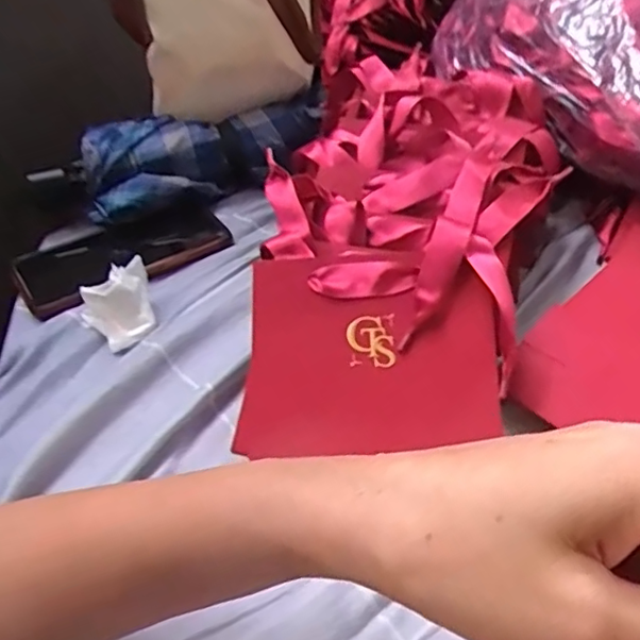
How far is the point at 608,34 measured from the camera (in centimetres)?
45.0

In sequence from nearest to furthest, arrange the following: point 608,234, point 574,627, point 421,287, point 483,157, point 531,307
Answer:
point 574,627
point 421,287
point 483,157
point 531,307
point 608,234

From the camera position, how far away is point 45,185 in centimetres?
54.4

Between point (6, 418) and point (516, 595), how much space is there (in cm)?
35.2

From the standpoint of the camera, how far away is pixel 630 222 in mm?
496

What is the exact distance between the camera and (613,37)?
447mm

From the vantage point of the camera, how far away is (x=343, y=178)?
18.11 inches

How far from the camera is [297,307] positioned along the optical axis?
1.249ft

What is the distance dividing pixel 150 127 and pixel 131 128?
16 millimetres

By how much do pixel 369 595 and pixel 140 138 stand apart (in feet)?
1.369

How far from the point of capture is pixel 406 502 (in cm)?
15.9

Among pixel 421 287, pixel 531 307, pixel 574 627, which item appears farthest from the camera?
pixel 531 307

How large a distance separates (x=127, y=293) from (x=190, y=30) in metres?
0.262

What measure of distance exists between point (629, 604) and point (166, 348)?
1.114 feet

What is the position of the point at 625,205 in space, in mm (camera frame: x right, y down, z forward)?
(248, -93, 515)

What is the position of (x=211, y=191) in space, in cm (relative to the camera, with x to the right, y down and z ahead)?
(-9.7, -11.4, 56.3)

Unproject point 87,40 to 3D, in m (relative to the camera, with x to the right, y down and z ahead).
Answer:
(-0.215, -0.258, 0.587)

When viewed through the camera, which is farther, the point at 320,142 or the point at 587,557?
the point at 320,142

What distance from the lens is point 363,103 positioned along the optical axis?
1.620 ft

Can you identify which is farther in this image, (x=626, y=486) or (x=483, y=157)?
(x=483, y=157)

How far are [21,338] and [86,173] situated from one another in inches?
6.64

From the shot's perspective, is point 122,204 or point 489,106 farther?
point 122,204

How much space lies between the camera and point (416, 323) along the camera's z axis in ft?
1.195
